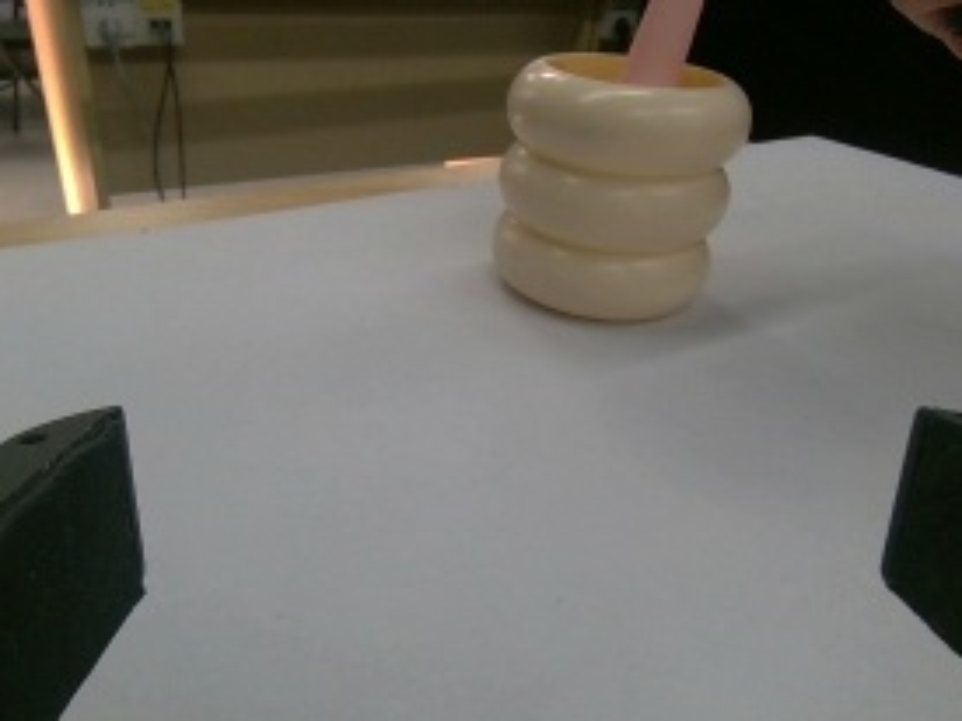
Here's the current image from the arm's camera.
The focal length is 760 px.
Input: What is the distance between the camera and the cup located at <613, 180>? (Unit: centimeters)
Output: 30.6 centimeters
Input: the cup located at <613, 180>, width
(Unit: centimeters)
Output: 9.7 centimeters
